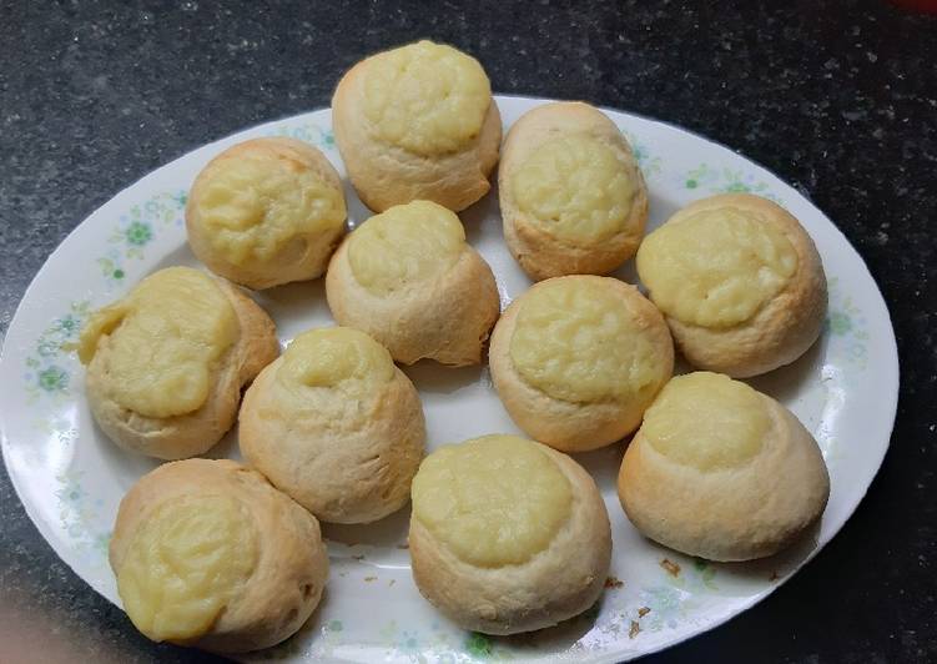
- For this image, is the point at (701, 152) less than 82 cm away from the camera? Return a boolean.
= True
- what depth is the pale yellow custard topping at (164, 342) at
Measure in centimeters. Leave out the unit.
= 52.9
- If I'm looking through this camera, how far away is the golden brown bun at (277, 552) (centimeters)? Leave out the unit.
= 49.4
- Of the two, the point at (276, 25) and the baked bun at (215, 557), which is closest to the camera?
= baked bun at (215, 557)
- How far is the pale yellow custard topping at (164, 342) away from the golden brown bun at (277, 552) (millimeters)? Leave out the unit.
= 89
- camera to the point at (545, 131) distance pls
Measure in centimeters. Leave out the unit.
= 56.4
